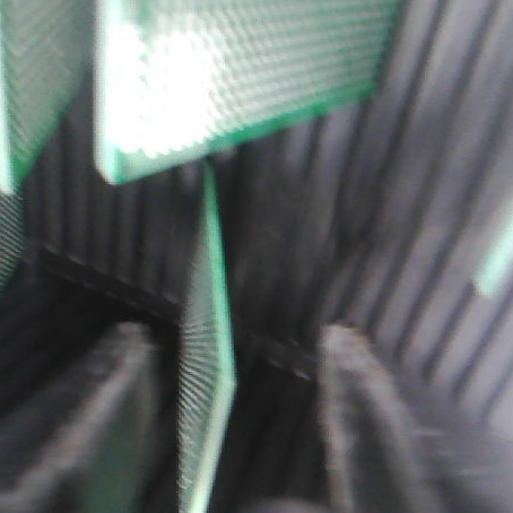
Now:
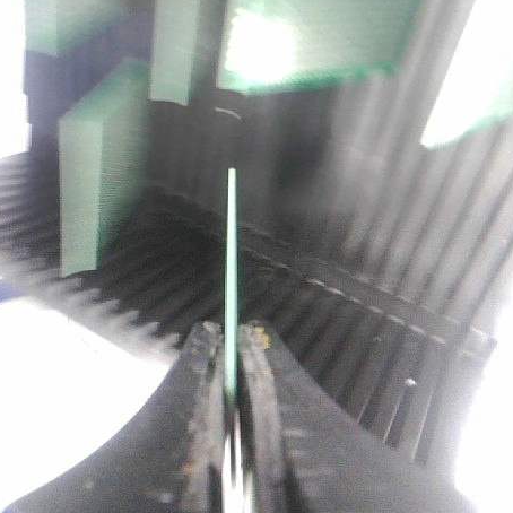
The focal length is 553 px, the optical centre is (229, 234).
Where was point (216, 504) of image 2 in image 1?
on the gripper
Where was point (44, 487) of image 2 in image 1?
on the gripper
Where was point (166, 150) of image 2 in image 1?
[45, 201]
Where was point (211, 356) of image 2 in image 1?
on the gripper
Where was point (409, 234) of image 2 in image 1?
[395, 311]
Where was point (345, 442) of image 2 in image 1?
on the gripper
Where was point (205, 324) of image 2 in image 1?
on the gripper
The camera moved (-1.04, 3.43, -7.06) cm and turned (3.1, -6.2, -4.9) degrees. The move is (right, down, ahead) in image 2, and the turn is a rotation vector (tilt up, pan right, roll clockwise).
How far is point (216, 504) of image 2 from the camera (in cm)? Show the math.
Same point in image 1: it moves with the camera, so can't triangulate
Estimated depth ~ 6.9 cm
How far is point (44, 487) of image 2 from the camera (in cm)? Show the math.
Same point in image 1: it moves with the camera, so can't triangulate
Estimated depth ~ 6.0 cm
